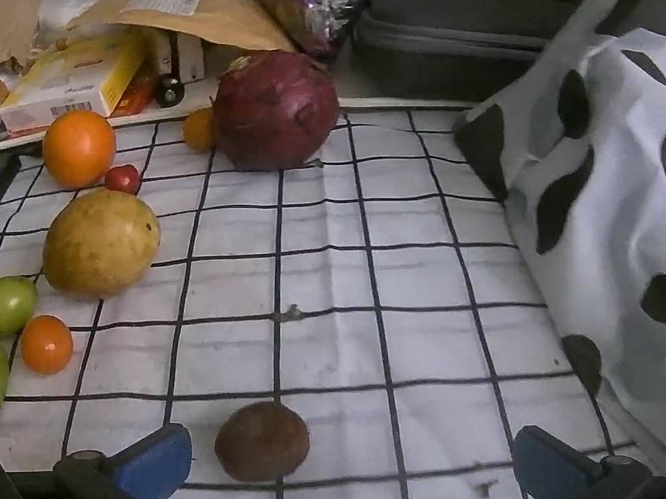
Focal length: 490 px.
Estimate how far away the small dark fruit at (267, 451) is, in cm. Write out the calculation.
True size ≈ 3.0 cm
Edges: (240, 408), (284, 477)
Size in pixels = √((284 − 240)² + (477 − 408)²) = 82 px
Depth = focal length × true size ÷ size in pixels = 490 × 3.0 ÷ 82 = 17.9 cm
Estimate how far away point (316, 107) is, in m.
0.262
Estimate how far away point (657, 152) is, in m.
0.205
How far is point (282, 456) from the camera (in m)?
0.168
